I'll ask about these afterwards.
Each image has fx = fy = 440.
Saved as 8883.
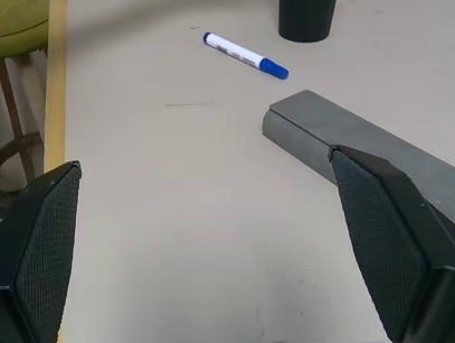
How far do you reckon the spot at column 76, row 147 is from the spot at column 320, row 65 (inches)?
About 10.9 inches.
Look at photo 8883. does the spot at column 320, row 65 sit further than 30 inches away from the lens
Nope.
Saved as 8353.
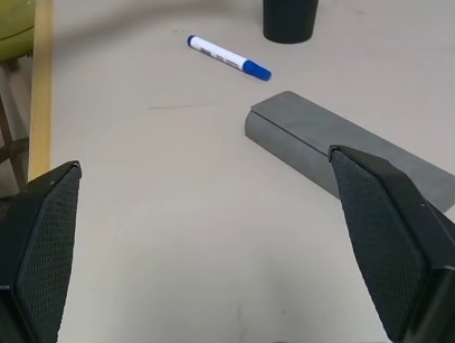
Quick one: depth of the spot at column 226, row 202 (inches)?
About 13.0 inches.
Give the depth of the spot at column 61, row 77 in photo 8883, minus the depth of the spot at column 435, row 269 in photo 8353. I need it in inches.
15.2 inches.
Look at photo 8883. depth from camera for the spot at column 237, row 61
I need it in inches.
About 19.7 inches.
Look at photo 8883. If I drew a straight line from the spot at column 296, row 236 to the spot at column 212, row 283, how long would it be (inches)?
About 2.7 inches.
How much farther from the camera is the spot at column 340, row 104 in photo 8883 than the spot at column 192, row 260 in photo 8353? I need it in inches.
5.5 inches.
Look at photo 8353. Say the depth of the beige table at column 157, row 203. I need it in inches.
About 13.0 inches.
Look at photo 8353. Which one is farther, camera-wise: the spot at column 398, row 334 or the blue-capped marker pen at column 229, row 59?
The blue-capped marker pen at column 229, row 59.
